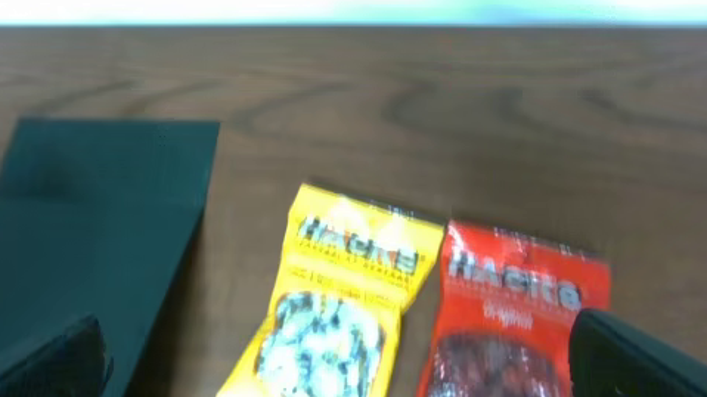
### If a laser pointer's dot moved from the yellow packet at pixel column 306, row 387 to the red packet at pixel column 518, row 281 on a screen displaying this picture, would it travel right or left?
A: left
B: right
B

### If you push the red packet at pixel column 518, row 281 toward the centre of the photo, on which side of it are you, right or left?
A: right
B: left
A

